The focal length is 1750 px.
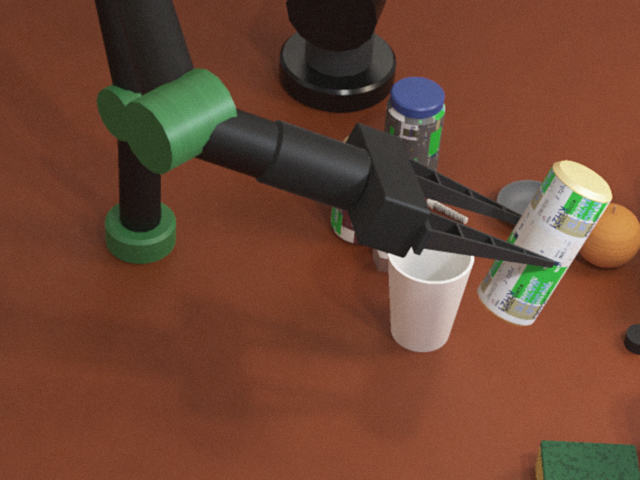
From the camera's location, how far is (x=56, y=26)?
86.32 inches

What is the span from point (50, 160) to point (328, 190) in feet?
2.49

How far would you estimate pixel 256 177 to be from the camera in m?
1.31

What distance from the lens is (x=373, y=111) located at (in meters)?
2.11

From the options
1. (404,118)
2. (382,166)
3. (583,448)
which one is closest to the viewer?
(382,166)

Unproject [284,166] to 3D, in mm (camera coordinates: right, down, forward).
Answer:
(-26, -55, 1298)

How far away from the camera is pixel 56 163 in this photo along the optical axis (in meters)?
2.00

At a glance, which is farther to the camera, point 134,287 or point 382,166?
point 134,287

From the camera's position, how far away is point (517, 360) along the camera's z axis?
181.9 cm

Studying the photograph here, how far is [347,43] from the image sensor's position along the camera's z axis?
2036mm

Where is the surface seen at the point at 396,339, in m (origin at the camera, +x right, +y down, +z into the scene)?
(0.080, 0.104, 1.826)

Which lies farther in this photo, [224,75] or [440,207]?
[224,75]

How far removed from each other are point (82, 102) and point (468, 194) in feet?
2.61

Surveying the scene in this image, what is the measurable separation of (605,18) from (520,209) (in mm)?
411

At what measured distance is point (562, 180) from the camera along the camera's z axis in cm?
136.2

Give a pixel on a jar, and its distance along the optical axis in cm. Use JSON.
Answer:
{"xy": [417, 118], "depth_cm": 192.9}

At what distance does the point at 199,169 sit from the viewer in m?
2.01

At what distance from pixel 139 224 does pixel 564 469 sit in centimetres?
52.7

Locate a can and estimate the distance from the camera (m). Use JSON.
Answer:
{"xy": [548, 237], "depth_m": 1.376}
